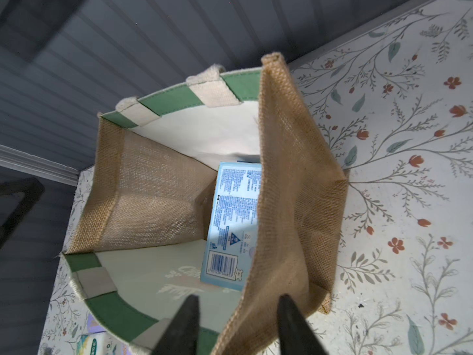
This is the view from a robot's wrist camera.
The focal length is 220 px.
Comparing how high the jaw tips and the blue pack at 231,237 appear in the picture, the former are lower.
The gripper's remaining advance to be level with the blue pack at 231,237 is 0.134 m.
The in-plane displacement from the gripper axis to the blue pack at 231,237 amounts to 0.012 m to the left and 0.076 m down.
